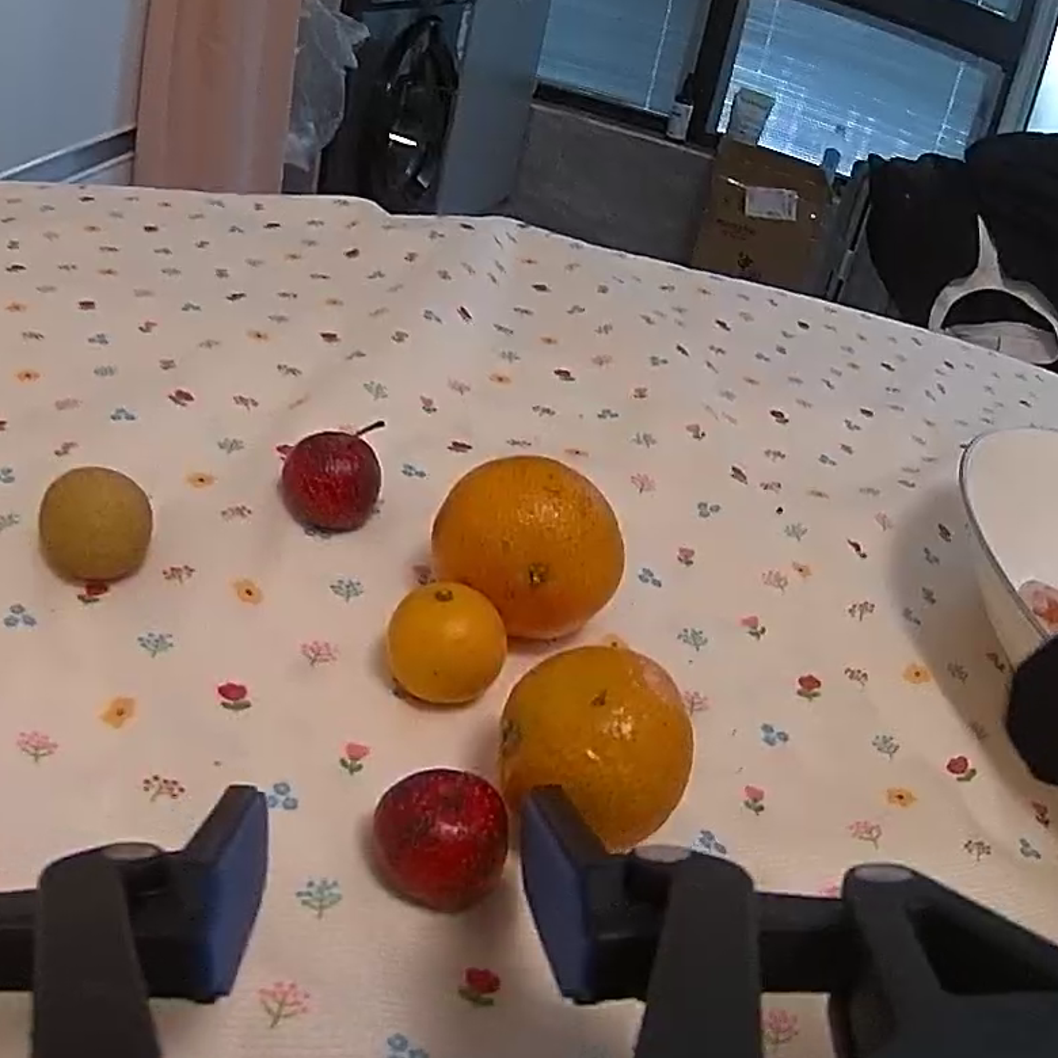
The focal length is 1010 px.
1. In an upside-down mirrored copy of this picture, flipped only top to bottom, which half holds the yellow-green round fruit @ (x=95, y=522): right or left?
left
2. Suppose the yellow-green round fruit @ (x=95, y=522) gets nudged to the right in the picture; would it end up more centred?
yes
